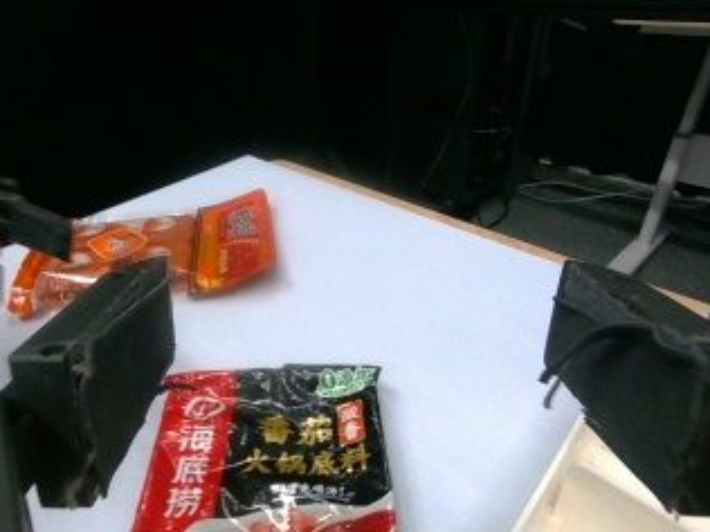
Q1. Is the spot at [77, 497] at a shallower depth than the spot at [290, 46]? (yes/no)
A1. yes

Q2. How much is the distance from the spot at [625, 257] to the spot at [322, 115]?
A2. Close to 108 centimetres.

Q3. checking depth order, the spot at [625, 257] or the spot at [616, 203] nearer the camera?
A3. Closer: the spot at [625, 257]

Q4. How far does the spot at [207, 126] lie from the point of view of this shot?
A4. 144 centimetres.

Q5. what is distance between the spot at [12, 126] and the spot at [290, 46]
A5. I get 88 centimetres.

